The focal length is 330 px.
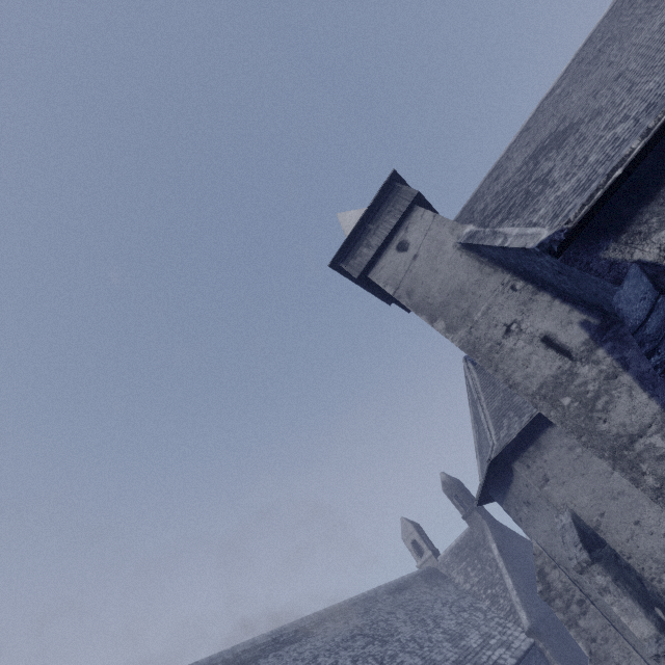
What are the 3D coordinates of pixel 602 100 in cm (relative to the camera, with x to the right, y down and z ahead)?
(607, -522, 748)

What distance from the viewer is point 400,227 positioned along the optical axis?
12.2 metres

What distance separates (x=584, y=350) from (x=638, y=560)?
20.3 feet

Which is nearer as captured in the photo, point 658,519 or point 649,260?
point 649,260

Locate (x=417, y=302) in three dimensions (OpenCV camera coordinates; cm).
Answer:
(272, -95, 1069)

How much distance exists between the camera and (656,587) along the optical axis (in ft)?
27.2

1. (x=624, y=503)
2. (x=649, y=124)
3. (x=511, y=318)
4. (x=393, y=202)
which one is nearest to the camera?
(x=649, y=124)

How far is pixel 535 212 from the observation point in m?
7.18

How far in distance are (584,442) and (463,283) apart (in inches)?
192

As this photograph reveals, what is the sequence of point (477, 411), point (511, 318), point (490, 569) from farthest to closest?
1. point (490, 569)
2. point (477, 411)
3. point (511, 318)

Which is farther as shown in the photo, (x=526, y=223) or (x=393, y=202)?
(x=393, y=202)

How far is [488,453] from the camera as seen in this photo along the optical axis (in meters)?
11.4

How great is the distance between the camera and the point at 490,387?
1331 centimetres

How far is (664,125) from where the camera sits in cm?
488

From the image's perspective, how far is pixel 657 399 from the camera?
6.20 metres

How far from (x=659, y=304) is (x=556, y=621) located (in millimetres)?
23611

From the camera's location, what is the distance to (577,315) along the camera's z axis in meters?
7.50

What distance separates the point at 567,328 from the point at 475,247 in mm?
3140

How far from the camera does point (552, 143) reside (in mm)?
8547

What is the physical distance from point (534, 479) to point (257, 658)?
14073 millimetres

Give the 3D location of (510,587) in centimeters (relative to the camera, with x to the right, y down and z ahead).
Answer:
(1027, 1471, 1917)

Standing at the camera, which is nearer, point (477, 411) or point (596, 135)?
point (596, 135)

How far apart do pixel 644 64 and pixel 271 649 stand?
23286 millimetres
